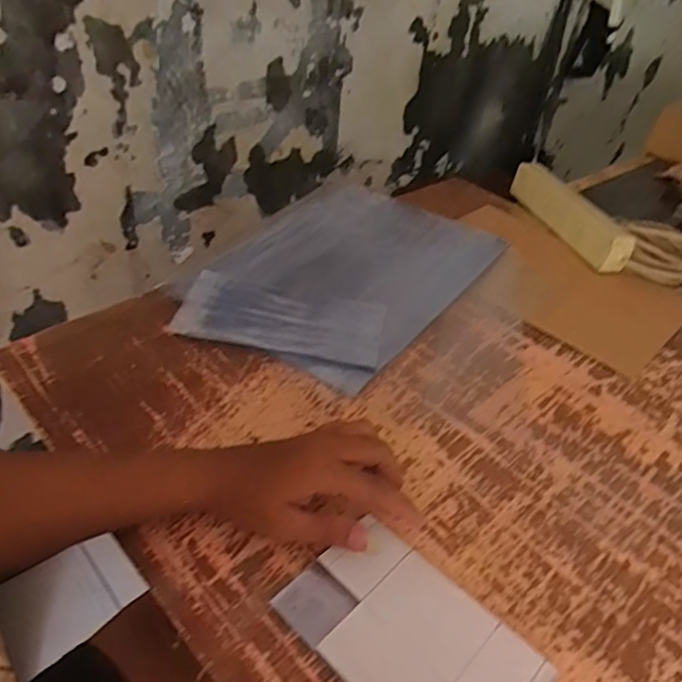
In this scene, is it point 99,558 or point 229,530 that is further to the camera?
point 99,558

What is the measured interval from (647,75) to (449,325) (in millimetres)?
2088

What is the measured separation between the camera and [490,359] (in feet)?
2.177

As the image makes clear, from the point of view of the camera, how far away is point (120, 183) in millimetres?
1009

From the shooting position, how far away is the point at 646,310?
0.778 m

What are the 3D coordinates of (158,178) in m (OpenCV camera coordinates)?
(-0.321, -0.286, 1.048)

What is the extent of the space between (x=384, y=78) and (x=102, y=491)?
1120mm

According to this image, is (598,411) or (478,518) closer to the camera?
(478,518)

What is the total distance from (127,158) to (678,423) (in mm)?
888

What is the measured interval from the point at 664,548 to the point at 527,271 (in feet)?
1.368

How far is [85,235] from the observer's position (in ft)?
3.366

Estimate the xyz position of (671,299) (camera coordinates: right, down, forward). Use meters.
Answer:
(0.447, -0.056, 0.804)

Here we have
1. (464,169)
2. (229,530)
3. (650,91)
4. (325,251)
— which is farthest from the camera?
(650,91)

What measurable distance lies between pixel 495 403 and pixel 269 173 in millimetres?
790

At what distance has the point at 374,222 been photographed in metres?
0.878

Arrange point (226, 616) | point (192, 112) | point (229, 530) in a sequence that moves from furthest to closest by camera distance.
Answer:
point (192, 112)
point (229, 530)
point (226, 616)

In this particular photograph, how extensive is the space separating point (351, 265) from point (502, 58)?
1.055 metres

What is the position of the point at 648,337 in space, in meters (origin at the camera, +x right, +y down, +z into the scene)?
(0.376, -0.004, 0.728)

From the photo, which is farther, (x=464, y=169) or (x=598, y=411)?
(x=464, y=169)

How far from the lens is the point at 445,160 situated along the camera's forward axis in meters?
1.598

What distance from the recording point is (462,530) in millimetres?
488

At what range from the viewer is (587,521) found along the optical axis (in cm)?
50.6

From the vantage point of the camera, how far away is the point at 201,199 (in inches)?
44.60
